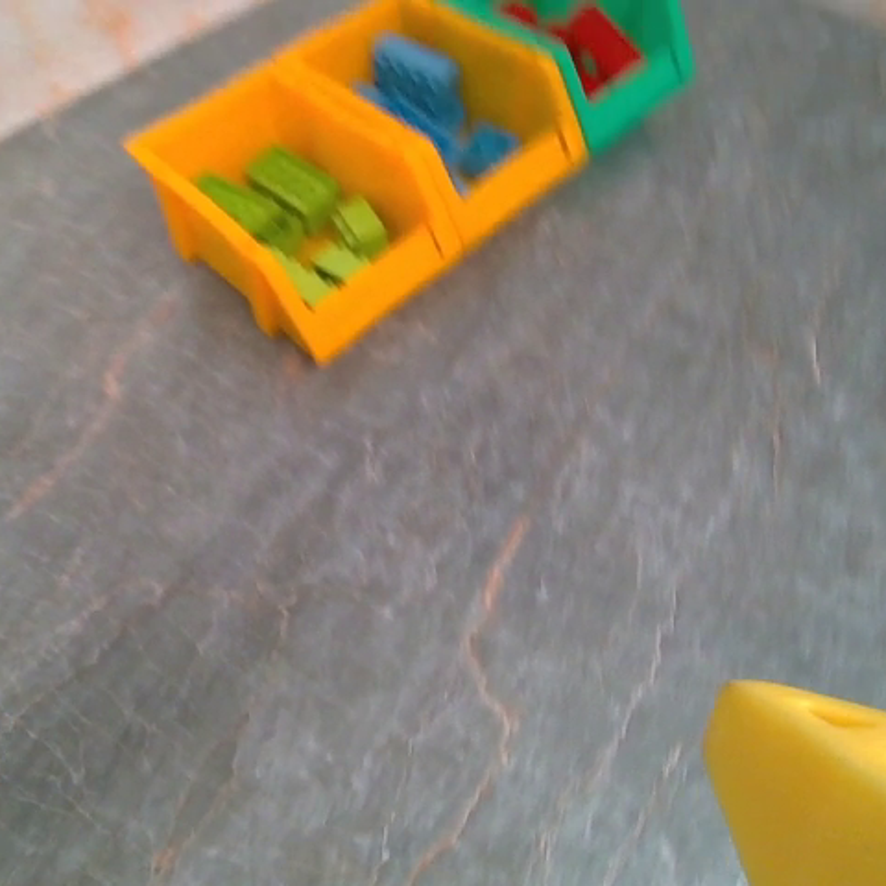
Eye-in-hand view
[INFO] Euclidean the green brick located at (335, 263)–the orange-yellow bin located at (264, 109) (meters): 0.13
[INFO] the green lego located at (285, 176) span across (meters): 0.04
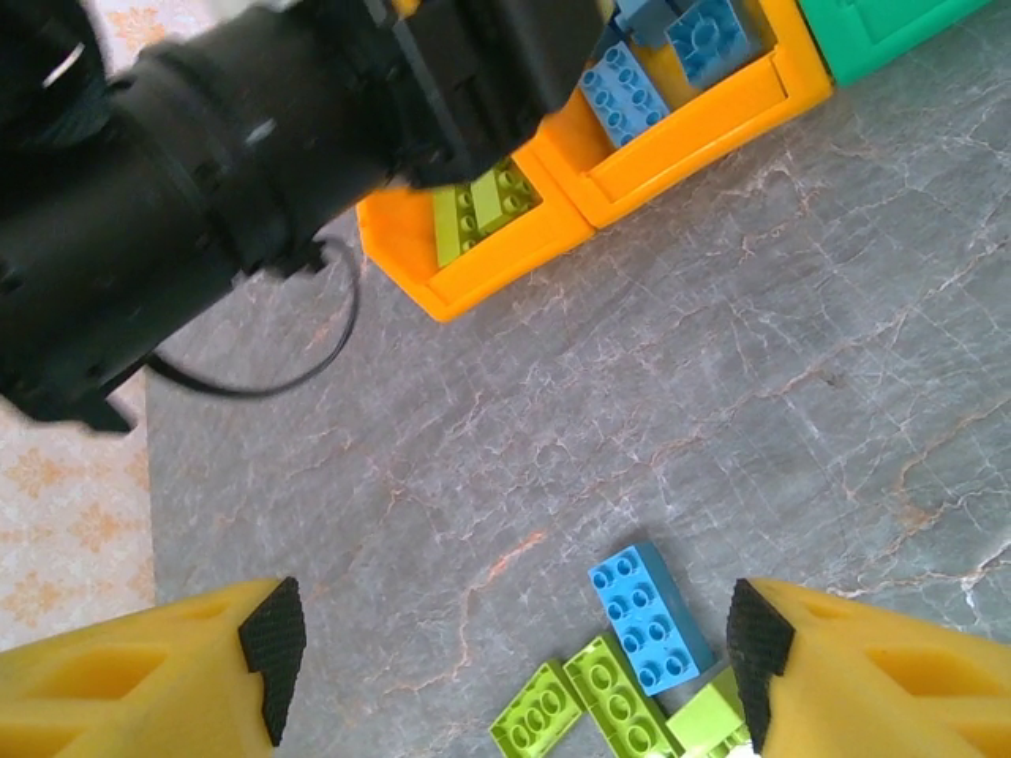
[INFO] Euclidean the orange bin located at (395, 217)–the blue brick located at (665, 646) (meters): 0.28
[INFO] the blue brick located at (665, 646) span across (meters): 0.04
